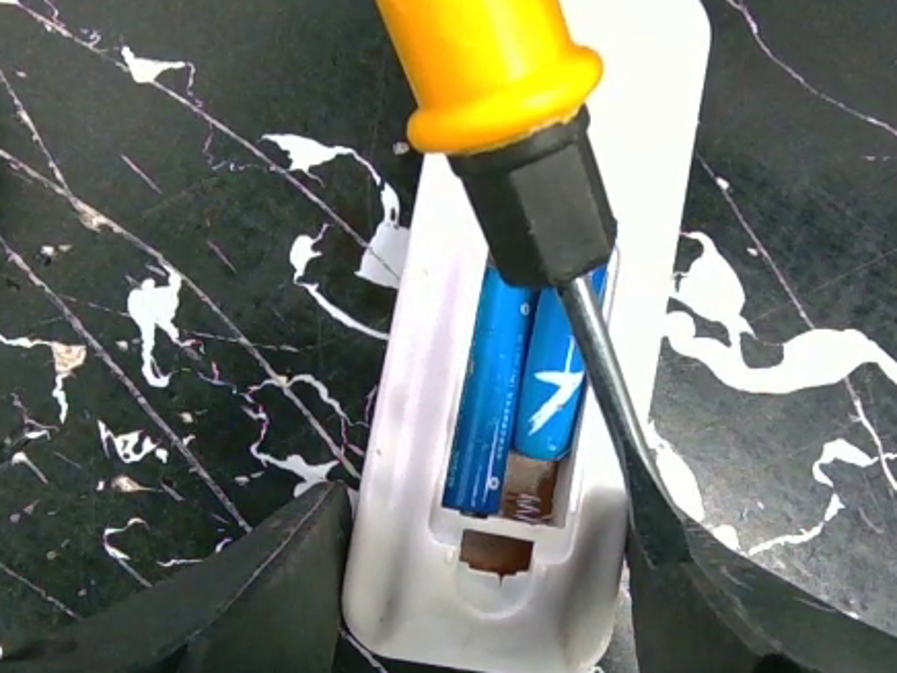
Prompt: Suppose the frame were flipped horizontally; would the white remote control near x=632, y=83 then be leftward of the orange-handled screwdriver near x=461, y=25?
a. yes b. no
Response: a

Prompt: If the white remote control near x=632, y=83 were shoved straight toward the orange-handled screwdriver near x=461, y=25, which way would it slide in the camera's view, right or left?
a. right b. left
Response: b

